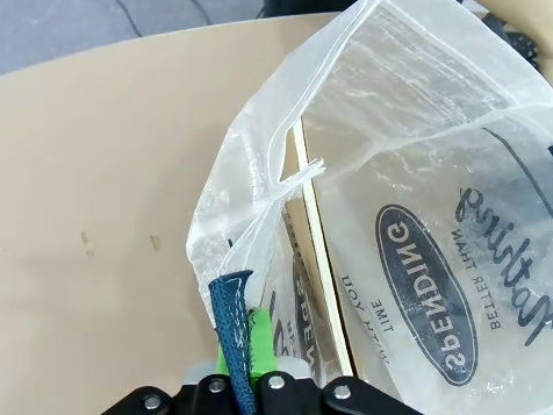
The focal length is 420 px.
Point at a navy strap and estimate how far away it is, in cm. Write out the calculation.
Location: (227, 288)
Opposite edges: (230, 275), (234, 393)
Span in the image = sqrt((234 - 230)**2 + (393 - 275)**2) = 118 px
True span ~ 3.5 cm
Distance from the camera = focal length * true span / span in the image = 420 * 3.5 / 118 = 12.5 cm
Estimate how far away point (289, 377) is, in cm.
11.5
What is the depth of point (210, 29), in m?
0.370
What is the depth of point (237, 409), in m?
0.107
